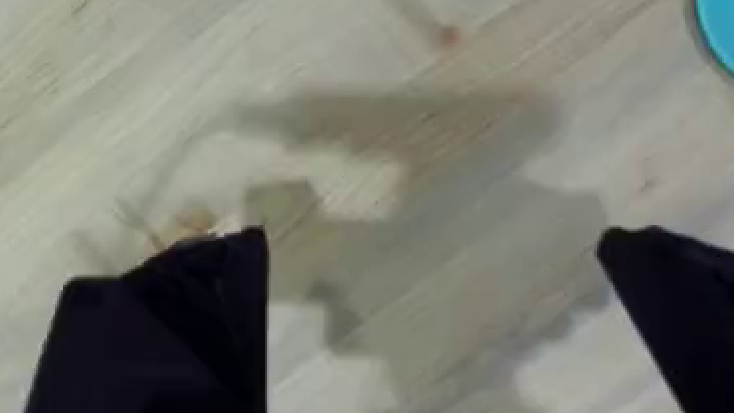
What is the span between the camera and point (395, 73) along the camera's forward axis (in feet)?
1.335

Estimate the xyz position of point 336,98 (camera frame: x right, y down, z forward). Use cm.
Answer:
(-1.7, -6.0, 40.6)

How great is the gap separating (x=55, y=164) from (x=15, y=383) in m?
0.128

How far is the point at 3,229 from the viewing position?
402 millimetres

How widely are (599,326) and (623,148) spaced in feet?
0.312

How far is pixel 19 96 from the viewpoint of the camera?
0.401 meters

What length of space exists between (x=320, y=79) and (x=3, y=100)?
0.603ft

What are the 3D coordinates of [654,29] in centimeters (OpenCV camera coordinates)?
(14.9, -9.3, 41.0)

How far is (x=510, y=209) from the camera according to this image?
0.410 m

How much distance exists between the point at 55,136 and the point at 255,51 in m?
0.125

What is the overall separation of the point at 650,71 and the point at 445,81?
4.16 inches

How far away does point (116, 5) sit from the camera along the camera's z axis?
402 millimetres

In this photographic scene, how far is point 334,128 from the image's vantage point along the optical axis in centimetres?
40.7

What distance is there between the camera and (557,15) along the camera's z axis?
0.409 metres

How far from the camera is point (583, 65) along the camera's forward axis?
41.0 cm

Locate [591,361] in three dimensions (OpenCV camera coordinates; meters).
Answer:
(0.117, 0.082, 0.413)

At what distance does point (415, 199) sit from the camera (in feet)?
1.341
